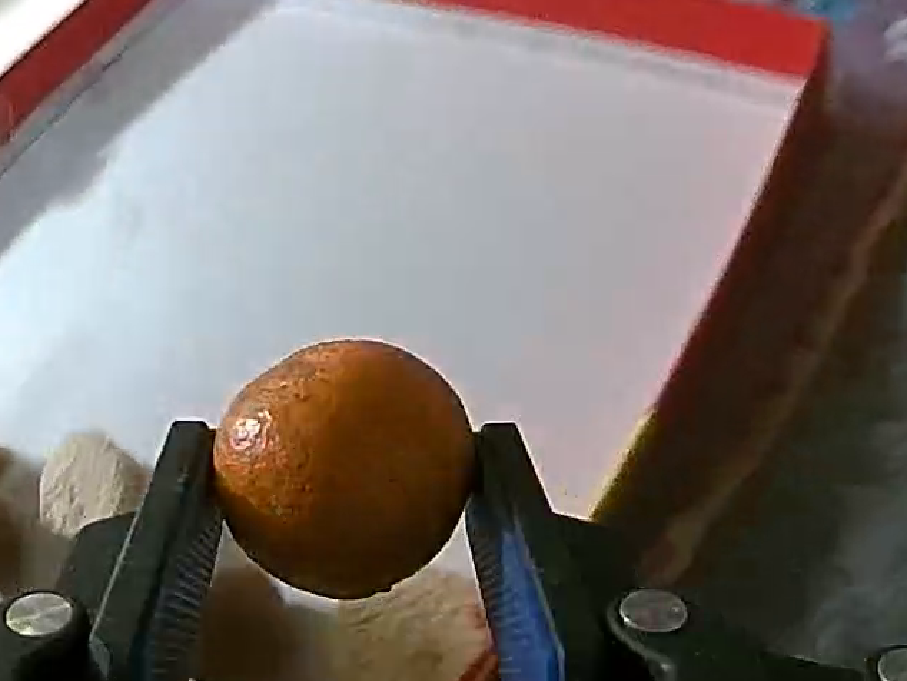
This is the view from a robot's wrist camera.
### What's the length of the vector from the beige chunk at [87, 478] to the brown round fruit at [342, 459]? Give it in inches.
Approx. 4 in

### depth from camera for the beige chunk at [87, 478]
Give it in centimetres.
Approx. 18 cm

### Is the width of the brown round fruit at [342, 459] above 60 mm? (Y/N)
N

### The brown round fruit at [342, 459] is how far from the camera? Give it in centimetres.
Approx. 10 cm

